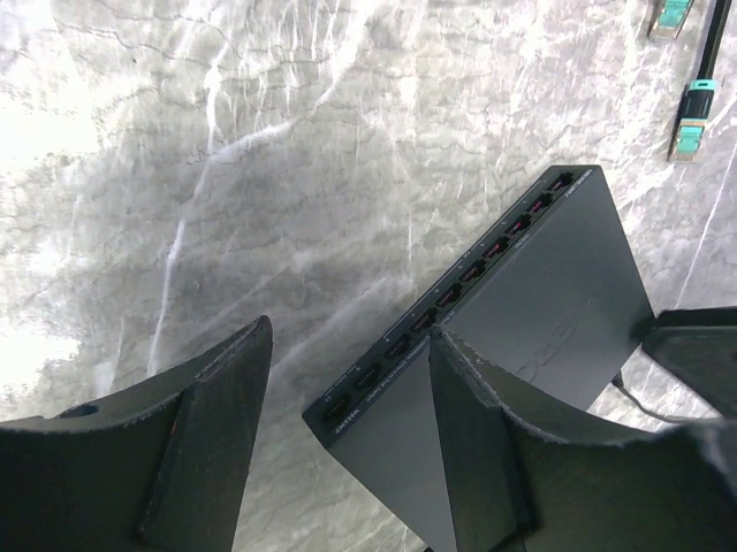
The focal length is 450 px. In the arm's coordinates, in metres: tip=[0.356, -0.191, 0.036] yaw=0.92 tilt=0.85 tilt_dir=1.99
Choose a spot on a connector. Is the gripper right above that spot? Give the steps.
Connector: at (694, 108)
Going straight down, the gripper lands at: (321, 316)
Error right in the picture ≈ 0.209 m
Error up in the picture ≈ 0.096 m
Picture right, in the arm's axes = (cos(yaw), sin(yaw)) = (cos(0.92), sin(0.92)) = (0.606, 0.796)
Picture up, in the arm's axes = (-sin(yaw), cos(yaw)) = (-0.796, 0.606)
Move = error right * picture right + error up * picture up = 0.209 * (0.606, 0.796) + 0.096 * (-0.796, 0.606) = (0.050, 0.225) m
Target = tip + move = (0.356, -0.191) + (0.050, 0.225) = (0.406, 0.034) m
Length of the move = sqrt(0.050^2 + 0.225^2) = 0.230 m
Lined up (within 0.02 m)? 0.230 >= 0.02, so no
